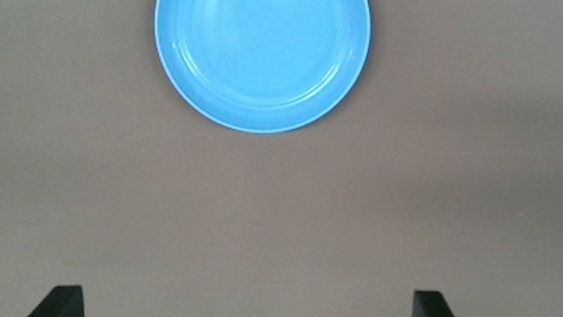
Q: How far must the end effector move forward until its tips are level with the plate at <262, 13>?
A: 0.385 meters forward.
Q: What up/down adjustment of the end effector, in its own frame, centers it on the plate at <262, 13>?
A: 0.095 meters up.
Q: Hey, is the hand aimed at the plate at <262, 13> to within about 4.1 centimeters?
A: no
